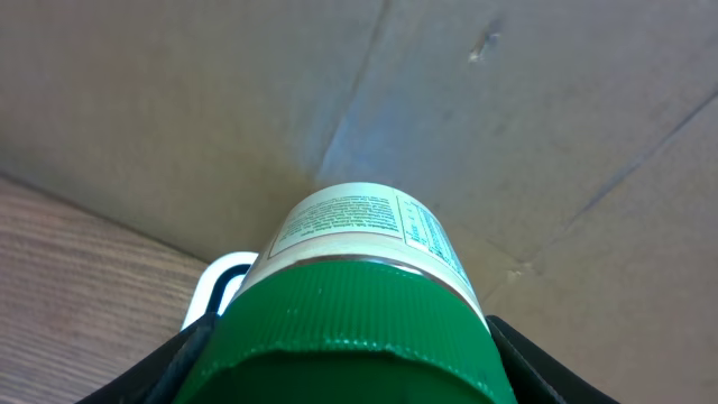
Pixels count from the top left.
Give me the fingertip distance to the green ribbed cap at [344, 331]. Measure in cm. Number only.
3.7

